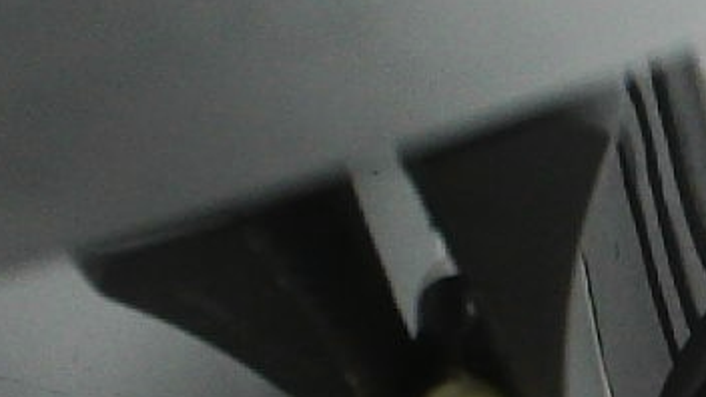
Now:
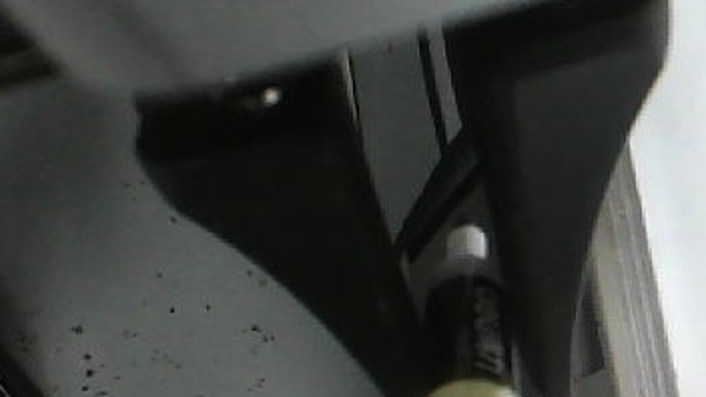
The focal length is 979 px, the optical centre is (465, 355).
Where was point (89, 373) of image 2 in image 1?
out of view
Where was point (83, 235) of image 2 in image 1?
out of view
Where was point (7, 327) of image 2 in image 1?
out of view
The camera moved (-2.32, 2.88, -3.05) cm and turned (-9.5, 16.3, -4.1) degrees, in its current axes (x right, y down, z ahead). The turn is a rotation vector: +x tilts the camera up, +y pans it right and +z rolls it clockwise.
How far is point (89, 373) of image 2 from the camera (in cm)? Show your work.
Match in image 1: out of view, so can't triangulate
Depth ≈ 102.9 cm
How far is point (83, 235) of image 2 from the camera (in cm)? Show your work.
Match in image 1: out of view, so can't triangulate
Depth ≈ 106.6 cm
